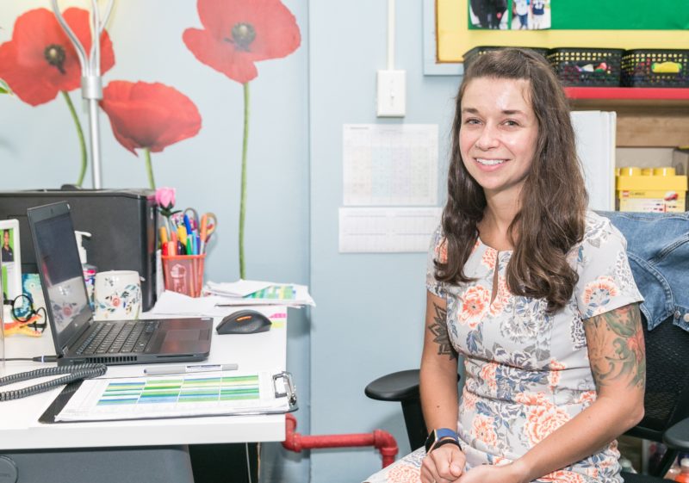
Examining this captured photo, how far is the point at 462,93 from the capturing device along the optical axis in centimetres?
128

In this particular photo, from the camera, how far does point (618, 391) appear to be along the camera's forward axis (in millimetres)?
1103

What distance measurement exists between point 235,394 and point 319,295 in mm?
1002

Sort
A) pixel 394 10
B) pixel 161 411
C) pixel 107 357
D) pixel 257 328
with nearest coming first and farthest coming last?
pixel 161 411
pixel 107 357
pixel 257 328
pixel 394 10

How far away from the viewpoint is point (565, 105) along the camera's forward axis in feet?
3.92

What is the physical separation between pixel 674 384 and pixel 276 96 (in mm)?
1332

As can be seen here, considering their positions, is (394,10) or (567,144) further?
(394,10)

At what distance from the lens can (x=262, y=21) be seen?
1997 millimetres

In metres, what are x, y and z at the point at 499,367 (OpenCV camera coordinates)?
(0.28, 0.23, 1.20)

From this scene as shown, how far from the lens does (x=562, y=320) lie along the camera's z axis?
1156mm

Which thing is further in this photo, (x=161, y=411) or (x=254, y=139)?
(x=254, y=139)

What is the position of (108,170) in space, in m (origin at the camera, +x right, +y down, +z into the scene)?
(-0.71, -0.22, 2.02)

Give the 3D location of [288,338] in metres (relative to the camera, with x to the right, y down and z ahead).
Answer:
(-0.18, 0.30, 2.09)

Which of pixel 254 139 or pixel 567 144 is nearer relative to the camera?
pixel 567 144

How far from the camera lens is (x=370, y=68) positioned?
194 centimetres

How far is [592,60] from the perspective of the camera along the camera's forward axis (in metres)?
1.79

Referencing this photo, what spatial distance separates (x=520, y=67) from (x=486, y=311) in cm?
44

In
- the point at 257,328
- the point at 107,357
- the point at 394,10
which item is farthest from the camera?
the point at 394,10

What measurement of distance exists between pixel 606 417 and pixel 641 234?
0.40 m

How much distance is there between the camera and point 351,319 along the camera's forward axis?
2.02m

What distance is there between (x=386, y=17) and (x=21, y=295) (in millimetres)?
1220

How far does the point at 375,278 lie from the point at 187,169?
2.18ft

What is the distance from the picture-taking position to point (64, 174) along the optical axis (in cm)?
201
